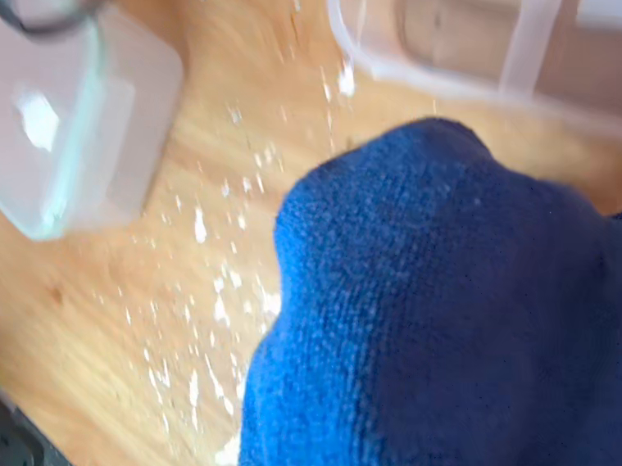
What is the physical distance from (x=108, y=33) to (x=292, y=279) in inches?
10.98

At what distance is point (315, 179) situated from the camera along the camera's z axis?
0.099m

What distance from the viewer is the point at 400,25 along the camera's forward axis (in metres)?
0.288

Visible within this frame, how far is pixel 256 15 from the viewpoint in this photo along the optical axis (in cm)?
34.4

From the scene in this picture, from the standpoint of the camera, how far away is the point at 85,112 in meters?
0.325

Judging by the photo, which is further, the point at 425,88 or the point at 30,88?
the point at 30,88

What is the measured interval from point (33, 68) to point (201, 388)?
0.216 meters

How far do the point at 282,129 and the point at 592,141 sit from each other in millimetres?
176

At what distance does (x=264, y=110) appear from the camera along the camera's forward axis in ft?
1.130

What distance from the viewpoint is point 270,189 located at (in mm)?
344

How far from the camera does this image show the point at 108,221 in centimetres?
38.8

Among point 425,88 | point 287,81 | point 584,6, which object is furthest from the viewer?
point 287,81

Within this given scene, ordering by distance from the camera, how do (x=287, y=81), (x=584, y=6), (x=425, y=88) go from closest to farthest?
(x=584, y=6)
(x=425, y=88)
(x=287, y=81)

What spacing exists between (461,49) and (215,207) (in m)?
0.186

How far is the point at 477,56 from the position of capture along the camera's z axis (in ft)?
0.867

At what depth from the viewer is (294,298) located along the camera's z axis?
87mm

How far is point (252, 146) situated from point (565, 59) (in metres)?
0.189

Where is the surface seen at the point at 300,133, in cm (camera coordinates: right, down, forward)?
(-0.5, -5.6, 32.9)

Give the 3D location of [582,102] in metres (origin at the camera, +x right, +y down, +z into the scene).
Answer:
(0.123, -0.055, 0.237)

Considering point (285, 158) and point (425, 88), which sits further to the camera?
point (285, 158)

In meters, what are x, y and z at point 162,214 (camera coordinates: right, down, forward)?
(-0.102, -0.013, 0.402)

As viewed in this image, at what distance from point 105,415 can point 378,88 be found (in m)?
0.325
